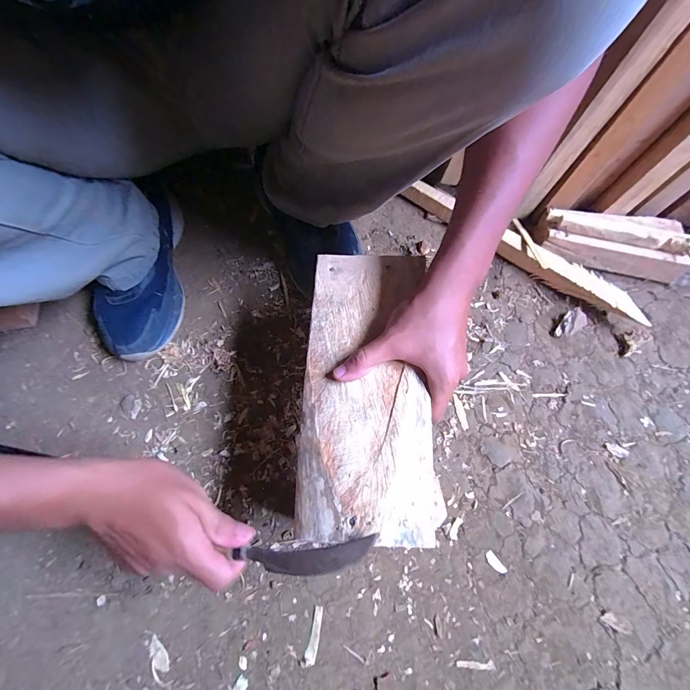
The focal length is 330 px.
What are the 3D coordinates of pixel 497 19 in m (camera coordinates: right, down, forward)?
(0.062, -0.134, 0.143)

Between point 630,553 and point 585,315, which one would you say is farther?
point 585,315

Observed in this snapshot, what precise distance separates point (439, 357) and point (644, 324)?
378mm

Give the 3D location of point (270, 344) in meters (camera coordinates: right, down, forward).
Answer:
(-0.107, 0.000, 0.461)

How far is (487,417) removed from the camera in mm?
425

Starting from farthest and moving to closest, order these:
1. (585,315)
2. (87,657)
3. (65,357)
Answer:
(585,315), (65,357), (87,657)

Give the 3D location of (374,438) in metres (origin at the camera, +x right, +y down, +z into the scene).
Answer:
(0.024, 0.081, 0.283)

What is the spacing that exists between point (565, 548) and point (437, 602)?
0.154m

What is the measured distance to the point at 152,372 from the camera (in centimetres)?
43.8

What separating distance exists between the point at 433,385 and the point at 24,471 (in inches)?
12.07

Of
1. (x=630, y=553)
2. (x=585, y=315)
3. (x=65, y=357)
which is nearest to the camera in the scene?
(x=630, y=553)

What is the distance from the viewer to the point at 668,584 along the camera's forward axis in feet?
1.158

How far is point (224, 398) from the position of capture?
0.425 m

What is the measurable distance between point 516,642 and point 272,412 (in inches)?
14.04

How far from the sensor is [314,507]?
0.885 feet

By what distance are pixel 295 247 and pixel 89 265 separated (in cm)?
25.0

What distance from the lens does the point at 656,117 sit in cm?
44.0

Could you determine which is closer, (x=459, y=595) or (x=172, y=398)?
(x=459, y=595)

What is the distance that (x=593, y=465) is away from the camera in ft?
1.319

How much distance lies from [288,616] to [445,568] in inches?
6.92

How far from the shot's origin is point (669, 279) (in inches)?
20.34

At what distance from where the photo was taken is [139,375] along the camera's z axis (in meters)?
0.436

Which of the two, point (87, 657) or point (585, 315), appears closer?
point (87, 657)
